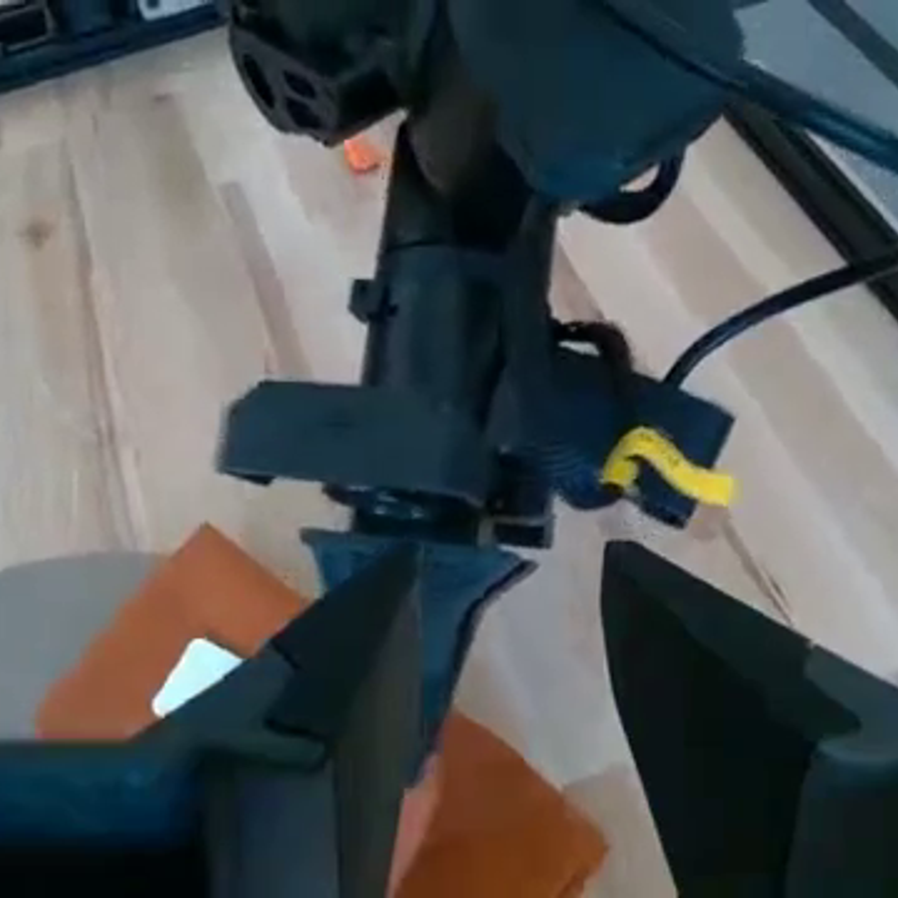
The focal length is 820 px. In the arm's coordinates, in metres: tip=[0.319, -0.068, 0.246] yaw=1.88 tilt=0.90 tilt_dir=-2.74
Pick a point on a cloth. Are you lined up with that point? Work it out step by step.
Cloth: pixel (512, 846)
Going straight down, the gripper lands at: (536, 807)
Gap right in the picture ≈ -0.010 m
Gap up in the picture ≈ -0.015 m
Picture right, in the arm's axes = (cos(yaw), sin(yaw)) = (cos(1.88), sin(1.88)) = (-0.304, 0.953)
Picture up, in the arm's axes = (-sin(yaw), cos(yaw)) = (-0.953, -0.304)
Move = gap right × picture right + gap up × picture up = -0.010 × (-0.304, 0.953) + (-0.015) × (-0.953, -0.304) = (0.017, -0.005) m
Goal = tip + move = (0.319, -0.068) + (0.017, -0.005) = (0.336, -0.073) m
Length of the move = √(0.017² + (-0.005)²) = 0.018 m
Lined up (within 0.02 m)? 0.018 < 0.02, so yes
